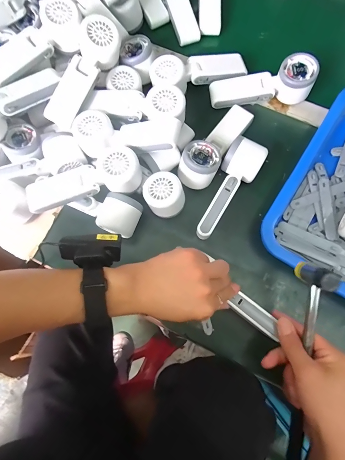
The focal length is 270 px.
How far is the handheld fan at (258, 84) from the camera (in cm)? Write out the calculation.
Opposite edges: (211, 107), (319, 68)
True size ≈ 18.8 cm
Size in the image = √((319 - 211)² + (107 - 68)²) = 115 px
Distance from the camera = focal length × true size / size in the image = 270 × 18.8 / 115 = 44.1 cm
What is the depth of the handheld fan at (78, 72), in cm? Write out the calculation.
Opposite edges: (109, 18), (61, 130)
True size ≈ 18.2 cm
Size in the image = √((109 - 61)² + (130 - 18)²) = 122 px
Distance from the camera = focal length × true size / size in the image = 270 × 18.2 / 122 = 40.3 cm
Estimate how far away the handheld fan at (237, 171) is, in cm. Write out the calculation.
Opposite edges: (254, 141), (200, 239)
True size ≈ 16.9 cm
Size in the image = √((254 - 200)² + (239 - 141)²) = 112 px
Distance from the camera = focal length × true size / size in the image = 270 × 16.9 / 112 = 40.7 cm
